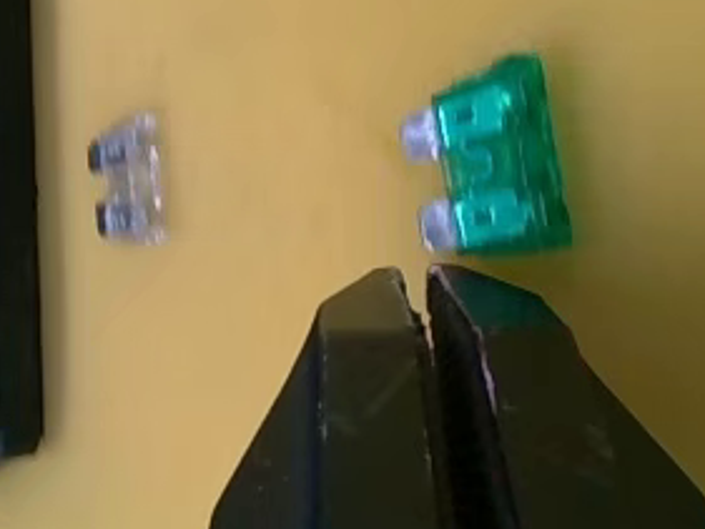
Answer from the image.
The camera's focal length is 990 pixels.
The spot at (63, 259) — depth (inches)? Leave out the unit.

6.6

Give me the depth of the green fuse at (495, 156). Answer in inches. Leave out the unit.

3.8

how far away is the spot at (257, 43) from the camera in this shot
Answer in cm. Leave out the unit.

12.4

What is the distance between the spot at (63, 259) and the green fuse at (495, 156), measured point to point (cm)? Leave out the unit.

9.5

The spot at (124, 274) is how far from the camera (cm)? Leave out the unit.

15.3

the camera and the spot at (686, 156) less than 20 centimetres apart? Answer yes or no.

Yes.

